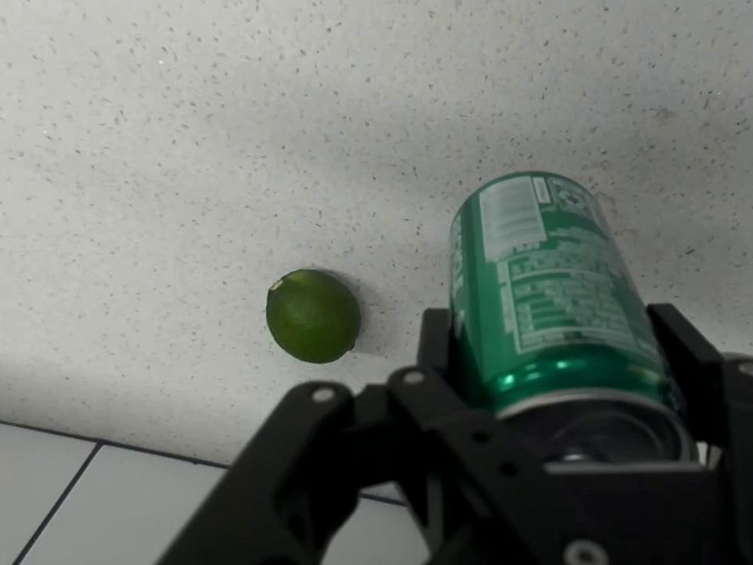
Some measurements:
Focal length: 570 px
the green lime located at 314,315 - width	6.1cm
the green lime located at 314,315 z distance from camera	36.5cm
nearest to cam (the barcode located at 509,206|the can located at 561,362)	the can
